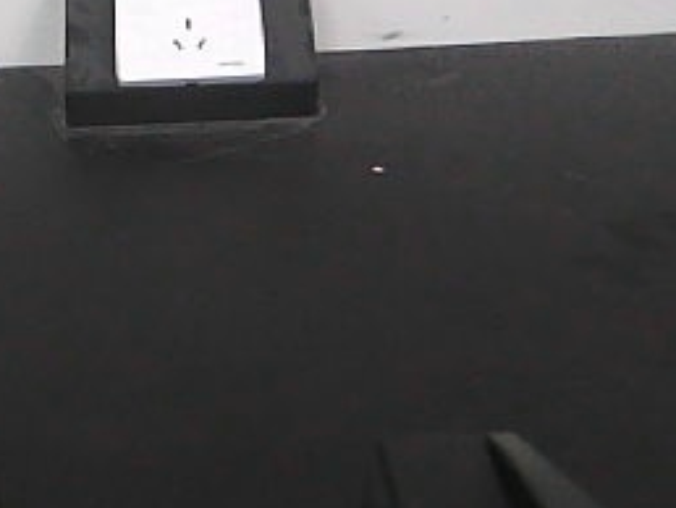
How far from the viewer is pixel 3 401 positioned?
0.534m

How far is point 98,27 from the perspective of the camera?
2.445ft

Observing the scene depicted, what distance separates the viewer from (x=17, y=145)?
719 millimetres

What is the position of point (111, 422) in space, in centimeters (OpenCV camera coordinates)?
(-9.2, 6.9, 52.7)

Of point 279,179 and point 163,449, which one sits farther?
point 279,179

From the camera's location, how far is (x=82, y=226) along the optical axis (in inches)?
25.52

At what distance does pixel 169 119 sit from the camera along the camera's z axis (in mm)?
737

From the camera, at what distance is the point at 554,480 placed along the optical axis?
109 mm

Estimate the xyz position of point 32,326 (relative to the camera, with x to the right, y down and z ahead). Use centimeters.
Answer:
(-13.8, 3.3, 57.9)

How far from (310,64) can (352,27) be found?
0.089m

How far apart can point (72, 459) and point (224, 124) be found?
284mm

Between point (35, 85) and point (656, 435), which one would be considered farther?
point (35, 85)

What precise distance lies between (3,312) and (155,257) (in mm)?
81

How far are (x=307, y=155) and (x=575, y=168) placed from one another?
14.1 cm

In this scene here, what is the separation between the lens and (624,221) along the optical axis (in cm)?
66.4

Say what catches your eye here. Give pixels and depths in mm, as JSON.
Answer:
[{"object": "wall socket", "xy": [189, 24], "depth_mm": 744}]

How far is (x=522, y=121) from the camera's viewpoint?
75.1 centimetres

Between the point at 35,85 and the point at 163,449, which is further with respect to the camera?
the point at 35,85
